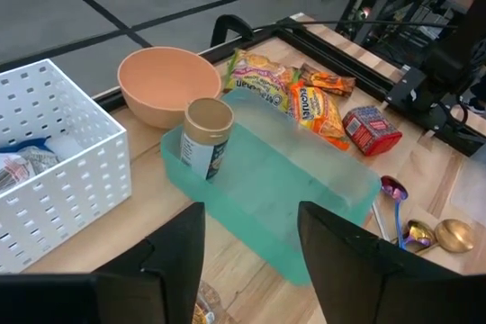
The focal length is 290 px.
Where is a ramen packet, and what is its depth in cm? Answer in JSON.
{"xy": [256, 73], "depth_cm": 53.0}
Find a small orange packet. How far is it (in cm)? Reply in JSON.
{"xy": [337, 85], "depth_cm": 61.4}
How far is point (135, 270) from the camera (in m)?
0.06
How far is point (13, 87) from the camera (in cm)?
31.3
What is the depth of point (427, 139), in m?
0.60
